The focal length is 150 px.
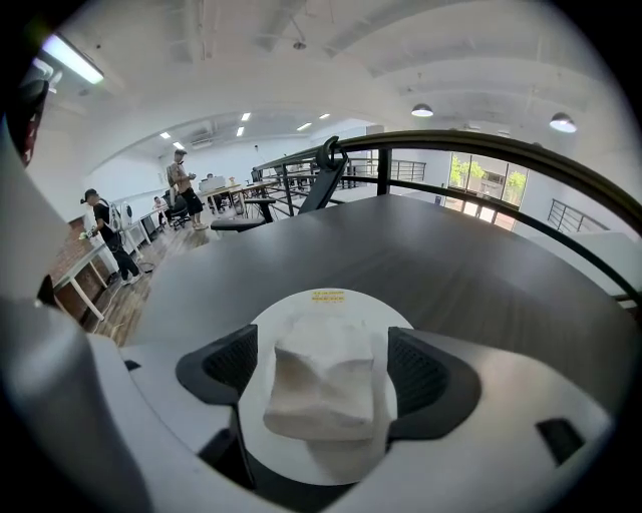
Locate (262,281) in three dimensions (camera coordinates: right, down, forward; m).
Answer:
(-0.079, 0.033, 0.196)

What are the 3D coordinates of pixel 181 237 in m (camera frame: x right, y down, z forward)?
(-3.100, -0.417, 2.645)

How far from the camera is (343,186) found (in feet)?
16.54

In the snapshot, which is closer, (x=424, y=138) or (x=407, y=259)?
(x=407, y=259)

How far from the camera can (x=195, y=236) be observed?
2543mm

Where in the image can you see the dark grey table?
[421,241]

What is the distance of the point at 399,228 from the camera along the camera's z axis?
0.30 m

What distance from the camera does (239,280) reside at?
200 millimetres

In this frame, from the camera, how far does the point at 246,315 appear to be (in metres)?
0.15

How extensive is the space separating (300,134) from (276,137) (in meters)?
0.99

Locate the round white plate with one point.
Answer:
(331, 301)

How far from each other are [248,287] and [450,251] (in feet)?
1.08

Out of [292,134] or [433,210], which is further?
[292,134]

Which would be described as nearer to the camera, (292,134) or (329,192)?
(329,192)

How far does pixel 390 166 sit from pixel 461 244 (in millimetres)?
638

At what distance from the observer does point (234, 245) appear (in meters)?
0.29

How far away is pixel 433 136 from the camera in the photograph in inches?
14.50

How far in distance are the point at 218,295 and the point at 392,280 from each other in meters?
0.23

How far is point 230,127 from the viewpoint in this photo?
447.4 centimetres
